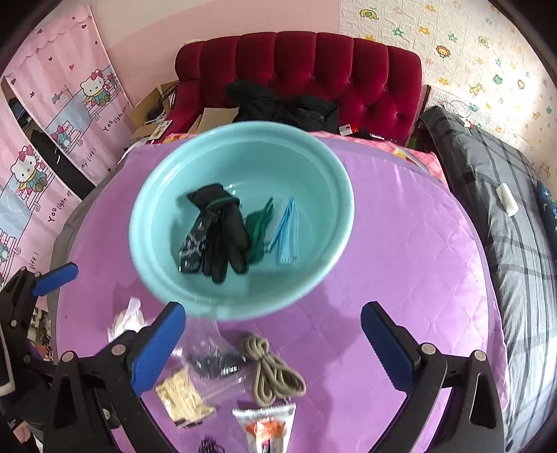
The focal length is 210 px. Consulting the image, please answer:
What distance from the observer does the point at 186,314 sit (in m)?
0.177

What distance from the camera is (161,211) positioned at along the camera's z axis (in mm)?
273

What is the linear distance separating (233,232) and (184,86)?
41.95 inches

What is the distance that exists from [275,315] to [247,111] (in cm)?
81.3

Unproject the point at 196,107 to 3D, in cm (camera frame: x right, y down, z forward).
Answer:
(-39.7, -68.0, 87.8)

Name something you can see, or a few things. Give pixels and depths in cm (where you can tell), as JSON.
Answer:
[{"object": "teal basin", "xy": [334, 181], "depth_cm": 23.7}, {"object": "clear plastic bag", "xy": [212, 359]}, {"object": "light blue cloth", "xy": [287, 233], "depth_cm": 28.4}, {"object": "coiled beige cord", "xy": [272, 369]}, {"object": "beige packet", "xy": [183, 397], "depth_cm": 19.9}, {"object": "dark green cloth", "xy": [258, 227], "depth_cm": 27.3}]

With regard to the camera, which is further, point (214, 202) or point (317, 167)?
point (214, 202)

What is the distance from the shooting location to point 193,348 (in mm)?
247

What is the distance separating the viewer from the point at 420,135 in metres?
0.976

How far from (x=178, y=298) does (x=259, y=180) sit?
0.740ft

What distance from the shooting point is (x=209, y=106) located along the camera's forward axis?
918 millimetres

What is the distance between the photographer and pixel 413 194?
312 mm

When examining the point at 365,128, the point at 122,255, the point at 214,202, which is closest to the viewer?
the point at 214,202

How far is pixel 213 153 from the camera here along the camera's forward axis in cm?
30.3

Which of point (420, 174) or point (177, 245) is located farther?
point (420, 174)

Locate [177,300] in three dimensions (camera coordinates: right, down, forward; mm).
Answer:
(-92, 55, 182)

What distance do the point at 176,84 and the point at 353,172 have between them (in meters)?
1.172

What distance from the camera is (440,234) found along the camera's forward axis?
27.3 cm
